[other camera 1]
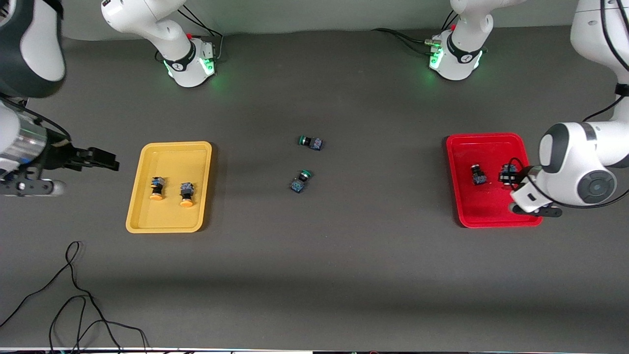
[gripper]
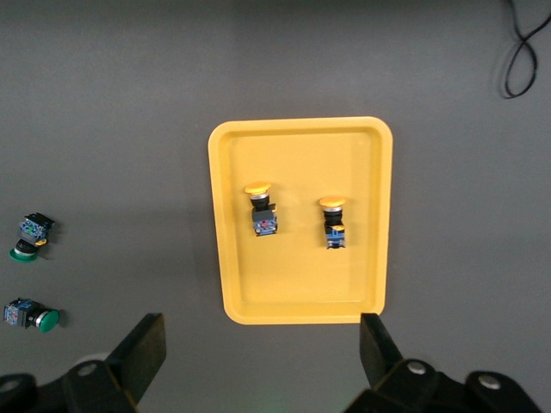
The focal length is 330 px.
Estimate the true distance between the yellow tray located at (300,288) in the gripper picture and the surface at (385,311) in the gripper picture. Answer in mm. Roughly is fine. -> 155 millimeters
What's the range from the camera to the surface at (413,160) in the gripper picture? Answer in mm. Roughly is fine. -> 509 millimeters
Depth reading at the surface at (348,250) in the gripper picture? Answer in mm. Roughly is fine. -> 553 millimeters
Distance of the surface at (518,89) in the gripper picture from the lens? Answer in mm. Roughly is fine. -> 475 millimeters
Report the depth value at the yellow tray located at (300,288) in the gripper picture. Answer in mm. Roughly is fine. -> 575 millimeters
